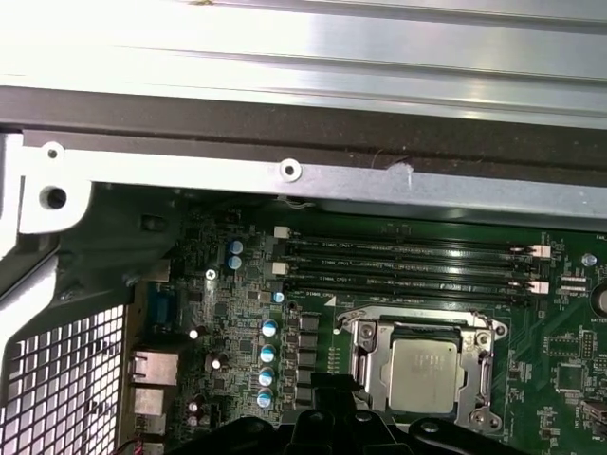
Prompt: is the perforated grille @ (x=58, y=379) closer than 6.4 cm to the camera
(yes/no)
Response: no

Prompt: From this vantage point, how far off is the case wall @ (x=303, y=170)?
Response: 7.8 cm

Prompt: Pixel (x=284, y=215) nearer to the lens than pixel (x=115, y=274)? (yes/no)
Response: no

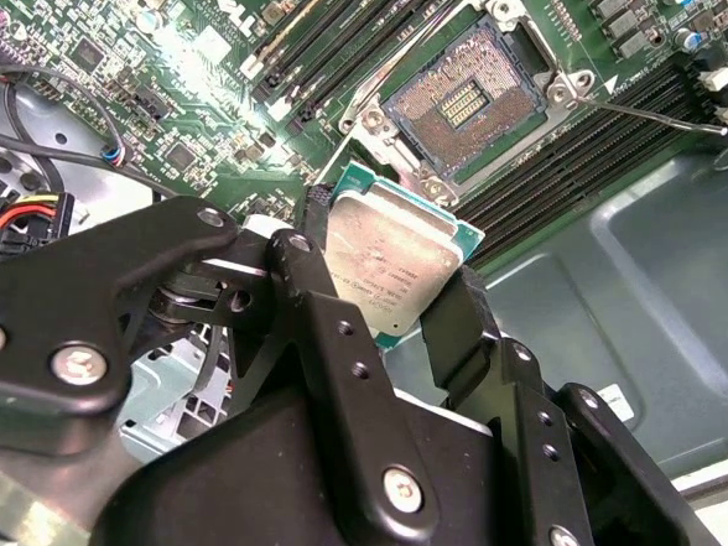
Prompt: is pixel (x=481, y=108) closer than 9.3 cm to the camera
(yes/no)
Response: no

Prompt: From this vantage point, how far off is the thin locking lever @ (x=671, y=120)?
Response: 19.1 cm

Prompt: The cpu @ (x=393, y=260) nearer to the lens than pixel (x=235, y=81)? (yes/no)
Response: yes

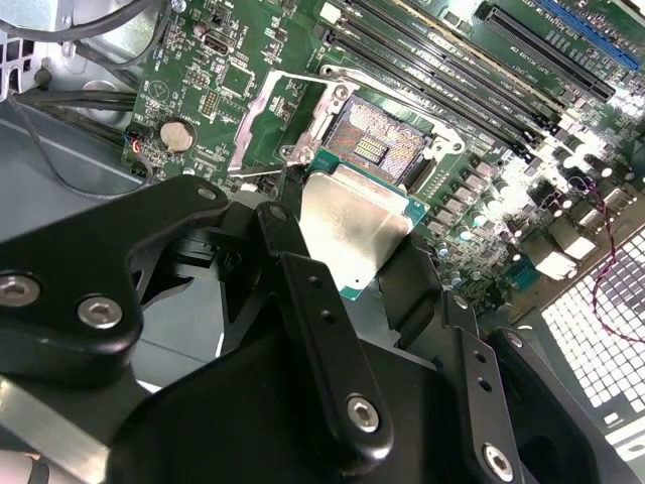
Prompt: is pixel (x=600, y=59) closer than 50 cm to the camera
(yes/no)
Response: yes

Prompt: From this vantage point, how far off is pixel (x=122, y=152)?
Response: 26.6 cm

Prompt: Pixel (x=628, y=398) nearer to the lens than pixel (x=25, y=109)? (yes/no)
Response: yes

